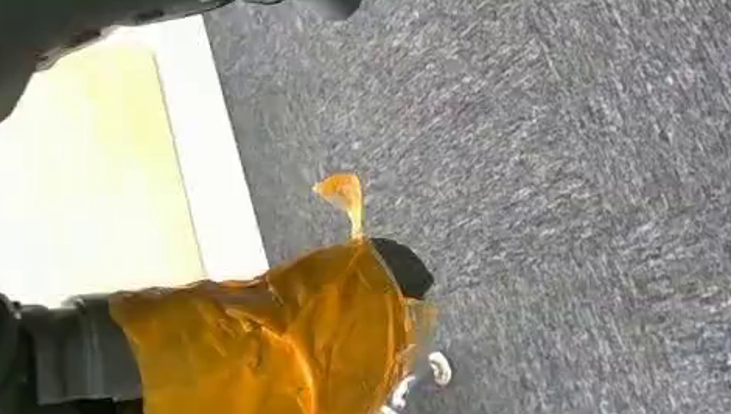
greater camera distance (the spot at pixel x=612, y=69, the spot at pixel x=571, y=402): spot at pixel x=571, y=402
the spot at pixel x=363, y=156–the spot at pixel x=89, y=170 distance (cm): 51.7
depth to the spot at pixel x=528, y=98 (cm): 67.1
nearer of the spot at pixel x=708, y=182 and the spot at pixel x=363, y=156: spot at pixel x=708, y=182
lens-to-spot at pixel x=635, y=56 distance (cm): 56.0
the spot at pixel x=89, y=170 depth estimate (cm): 117.1
